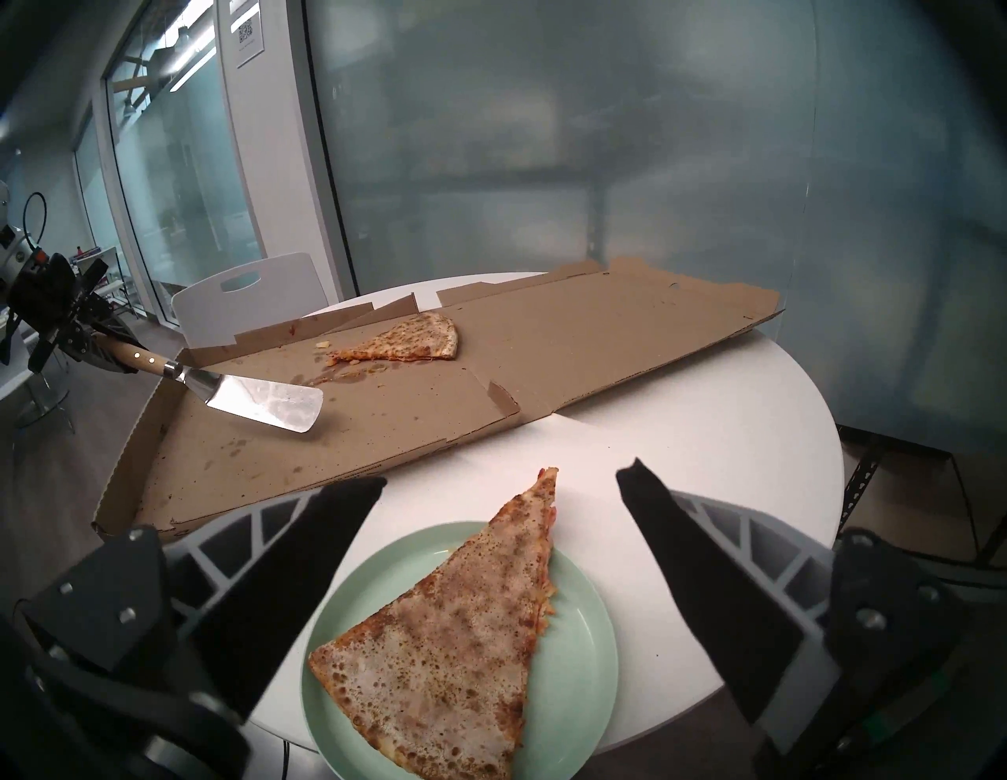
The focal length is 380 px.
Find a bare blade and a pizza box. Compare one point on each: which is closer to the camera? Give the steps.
Bare blade: at (292, 407), depth ~ 41.4 cm
Pizza box: at (550, 339), depth ~ 58.2 cm
Compare the depths: 41.4 < 58.2
Answer: bare blade
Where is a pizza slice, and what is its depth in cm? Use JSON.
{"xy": [428, 678], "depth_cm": 19.2}
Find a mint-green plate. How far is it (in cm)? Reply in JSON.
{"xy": [575, 665], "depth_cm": 20.2}
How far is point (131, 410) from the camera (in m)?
2.06
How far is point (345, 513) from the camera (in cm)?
9.0
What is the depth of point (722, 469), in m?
0.33
